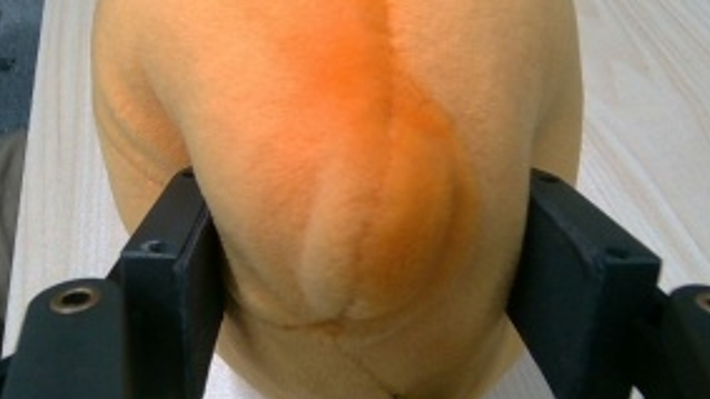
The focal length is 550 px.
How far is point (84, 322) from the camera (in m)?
0.061
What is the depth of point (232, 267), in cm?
8.0
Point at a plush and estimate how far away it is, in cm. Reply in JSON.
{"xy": [337, 43], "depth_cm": 6.8}
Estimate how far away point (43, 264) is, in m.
0.193
